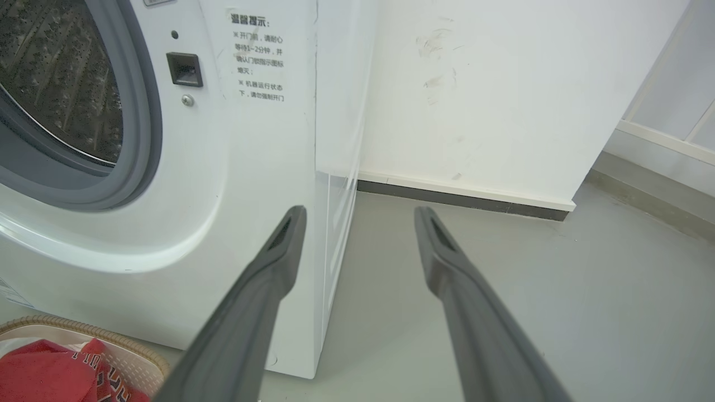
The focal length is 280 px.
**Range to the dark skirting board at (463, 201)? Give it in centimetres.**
90.9

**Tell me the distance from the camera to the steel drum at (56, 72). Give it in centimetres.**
48.2

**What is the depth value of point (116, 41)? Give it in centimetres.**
18.9

